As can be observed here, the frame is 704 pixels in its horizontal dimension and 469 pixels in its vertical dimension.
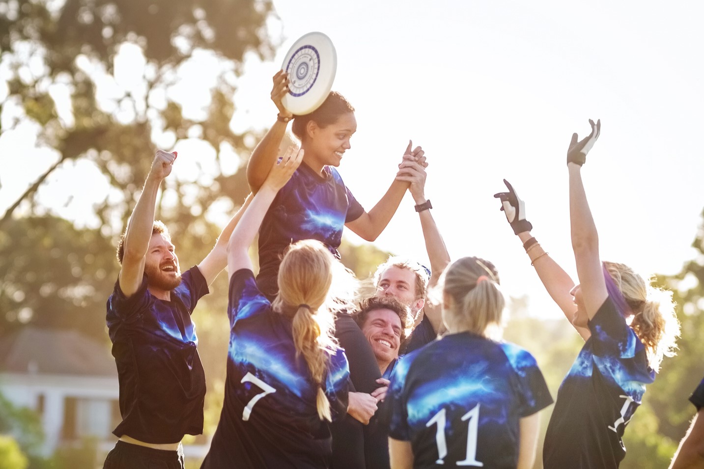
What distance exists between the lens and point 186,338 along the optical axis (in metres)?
4.94

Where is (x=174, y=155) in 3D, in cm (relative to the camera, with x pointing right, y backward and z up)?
(-104, -464, 47)

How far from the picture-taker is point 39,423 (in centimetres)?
3102

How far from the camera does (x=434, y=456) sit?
3404mm

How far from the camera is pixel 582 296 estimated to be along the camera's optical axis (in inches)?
163

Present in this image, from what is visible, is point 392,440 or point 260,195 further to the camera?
point 260,195

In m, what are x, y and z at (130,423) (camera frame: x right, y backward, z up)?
(-1.34, -4.76, -1.14)

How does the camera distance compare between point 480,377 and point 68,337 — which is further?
point 68,337

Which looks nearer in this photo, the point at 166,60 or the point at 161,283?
the point at 161,283

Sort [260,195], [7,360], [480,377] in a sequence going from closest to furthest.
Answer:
[480,377], [260,195], [7,360]

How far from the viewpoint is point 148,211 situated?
15.0 ft

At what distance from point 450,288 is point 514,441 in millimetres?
718

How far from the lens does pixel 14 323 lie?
2019 inches

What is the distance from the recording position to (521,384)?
343 cm

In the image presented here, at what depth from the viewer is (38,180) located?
21.0 metres

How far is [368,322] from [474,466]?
1.99 meters

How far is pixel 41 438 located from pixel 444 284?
28828 mm

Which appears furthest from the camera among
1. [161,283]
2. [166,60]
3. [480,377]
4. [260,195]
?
[166,60]

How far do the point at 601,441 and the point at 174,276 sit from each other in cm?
271

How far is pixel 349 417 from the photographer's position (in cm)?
440

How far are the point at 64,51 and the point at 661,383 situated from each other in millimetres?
25072

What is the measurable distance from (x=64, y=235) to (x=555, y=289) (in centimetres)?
3981

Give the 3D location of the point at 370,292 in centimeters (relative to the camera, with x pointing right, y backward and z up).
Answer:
(14, -582, -43)
